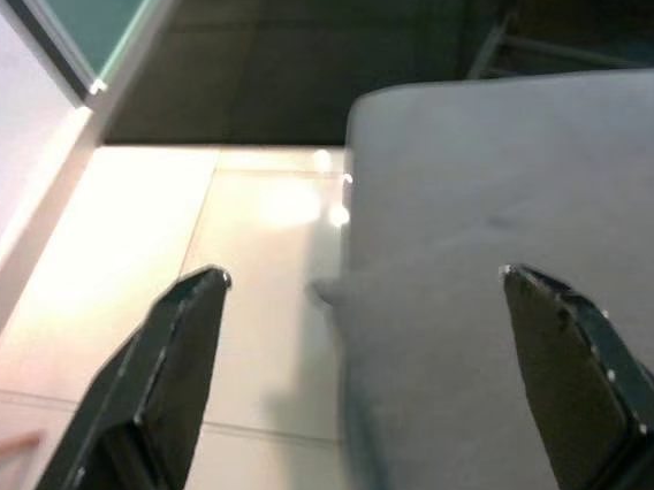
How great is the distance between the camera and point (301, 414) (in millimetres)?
801

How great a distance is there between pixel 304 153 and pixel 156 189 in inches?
13.76

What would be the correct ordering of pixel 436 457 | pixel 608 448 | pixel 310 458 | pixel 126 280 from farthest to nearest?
1. pixel 126 280
2. pixel 310 458
3. pixel 436 457
4. pixel 608 448

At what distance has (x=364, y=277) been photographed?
0.39 metres

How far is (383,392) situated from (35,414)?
76.8 centimetres

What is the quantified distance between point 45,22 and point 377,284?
103.4 centimetres

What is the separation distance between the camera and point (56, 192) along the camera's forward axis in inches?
41.50

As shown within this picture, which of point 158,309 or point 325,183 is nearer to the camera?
point 158,309

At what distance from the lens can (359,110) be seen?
0.64 m

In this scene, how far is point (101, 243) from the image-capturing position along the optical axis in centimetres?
101.4

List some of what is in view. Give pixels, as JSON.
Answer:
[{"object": "pillow", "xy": [494, 387]}]

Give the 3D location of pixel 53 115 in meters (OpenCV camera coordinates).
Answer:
(-0.612, -0.290, 1.044)

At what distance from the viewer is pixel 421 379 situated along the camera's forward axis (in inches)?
13.41

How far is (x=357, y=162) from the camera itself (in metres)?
0.59

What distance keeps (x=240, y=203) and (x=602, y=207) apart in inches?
30.09

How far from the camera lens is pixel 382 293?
1.226 feet

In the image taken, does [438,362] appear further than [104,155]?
No

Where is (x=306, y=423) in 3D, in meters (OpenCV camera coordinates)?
(-0.035, 0.301, 0.794)
